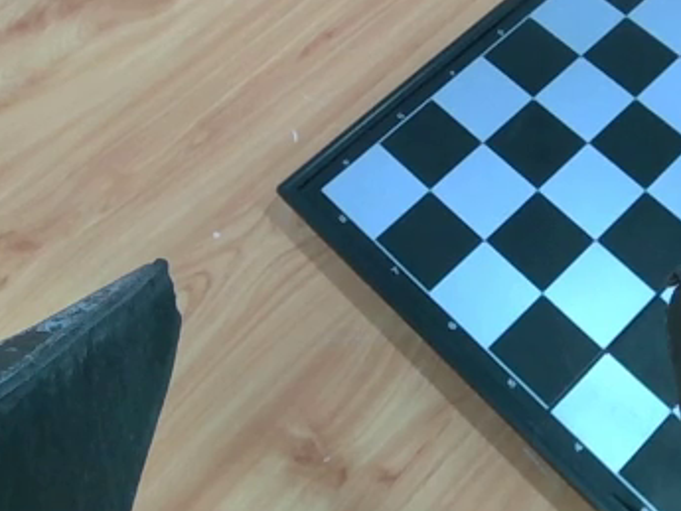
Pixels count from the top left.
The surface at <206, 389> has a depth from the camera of 39.4 centimetres.
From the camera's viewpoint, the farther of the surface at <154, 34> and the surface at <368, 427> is the surface at <154, 34>.
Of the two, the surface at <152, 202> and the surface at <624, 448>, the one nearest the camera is the surface at <624, 448>.
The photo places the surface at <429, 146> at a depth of 40.4 centimetres.
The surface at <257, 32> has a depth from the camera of 46.2 centimetres.
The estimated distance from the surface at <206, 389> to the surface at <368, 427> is 7.4 centimetres.
